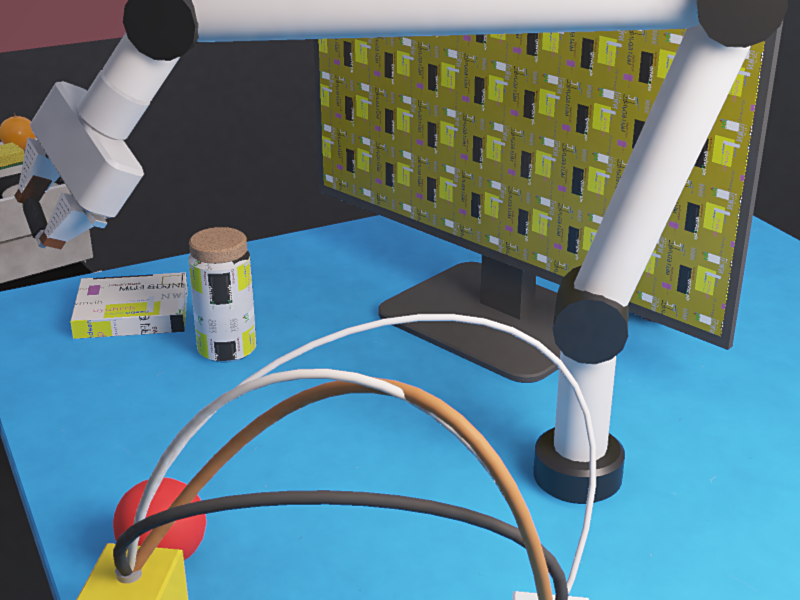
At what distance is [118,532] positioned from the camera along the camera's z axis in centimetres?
88.4

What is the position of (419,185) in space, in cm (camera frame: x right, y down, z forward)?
(2.1, -12.4, 125.6)

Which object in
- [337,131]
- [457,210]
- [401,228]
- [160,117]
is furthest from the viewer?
[160,117]

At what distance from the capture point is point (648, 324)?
1.25 meters

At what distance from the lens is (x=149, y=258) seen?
11.306 ft

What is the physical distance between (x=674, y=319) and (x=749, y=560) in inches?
9.93

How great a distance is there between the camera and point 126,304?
1.24 m

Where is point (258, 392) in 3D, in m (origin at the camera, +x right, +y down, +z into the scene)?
(-0.138, 0.090, 1.131)

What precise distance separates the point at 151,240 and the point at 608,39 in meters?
2.70

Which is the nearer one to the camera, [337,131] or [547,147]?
[547,147]

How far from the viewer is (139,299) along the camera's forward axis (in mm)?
1253

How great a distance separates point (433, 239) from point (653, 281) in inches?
16.02

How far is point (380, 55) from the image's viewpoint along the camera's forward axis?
122.8cm

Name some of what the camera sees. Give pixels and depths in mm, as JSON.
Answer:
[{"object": "plug", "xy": [35, 218], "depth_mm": 977}, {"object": "box", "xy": [130, 305], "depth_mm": 1241}]

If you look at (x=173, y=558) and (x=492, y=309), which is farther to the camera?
(x=492, y=309)

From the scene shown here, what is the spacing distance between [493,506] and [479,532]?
36 mm

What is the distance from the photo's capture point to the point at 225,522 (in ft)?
3.14

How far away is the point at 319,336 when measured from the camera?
4.024 feet
